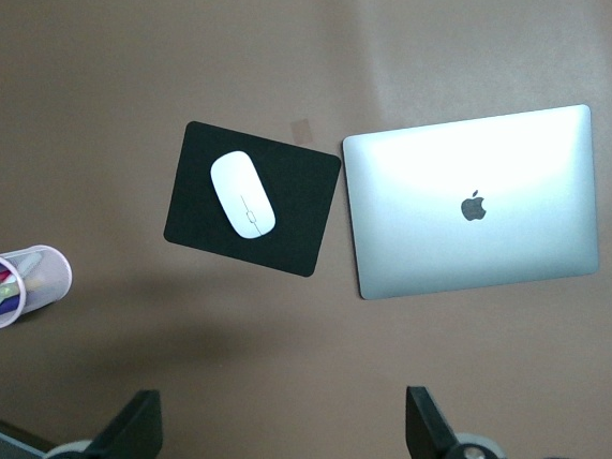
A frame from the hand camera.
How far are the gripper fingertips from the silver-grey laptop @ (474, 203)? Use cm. 42.9
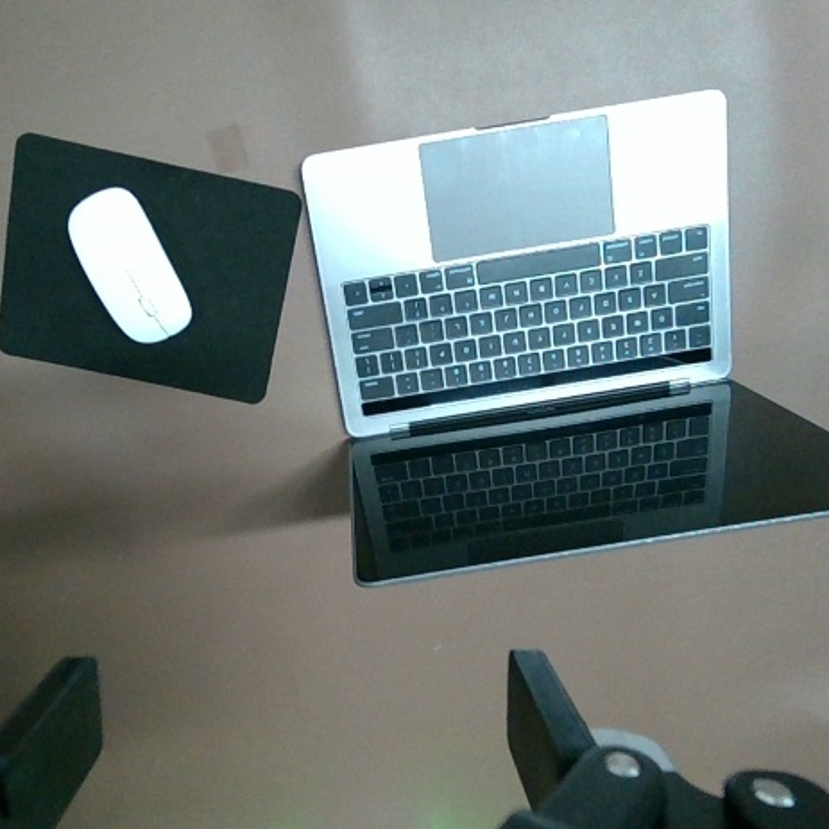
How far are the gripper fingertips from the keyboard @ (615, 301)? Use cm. 43.3
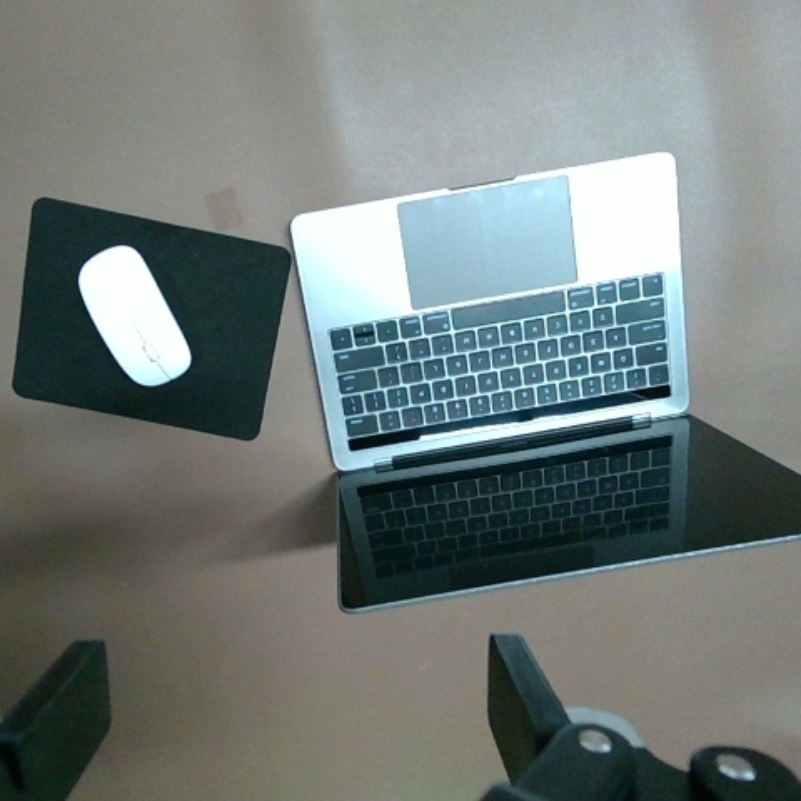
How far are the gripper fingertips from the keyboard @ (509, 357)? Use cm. 40.5
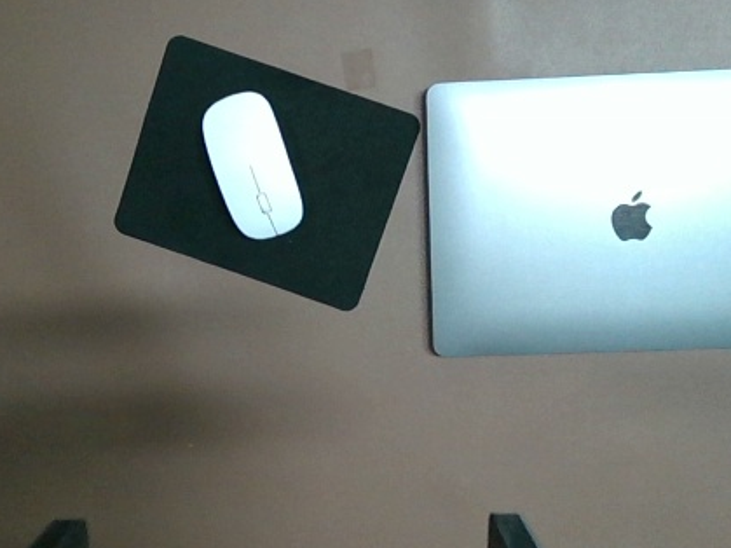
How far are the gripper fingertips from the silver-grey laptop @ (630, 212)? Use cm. 43.4
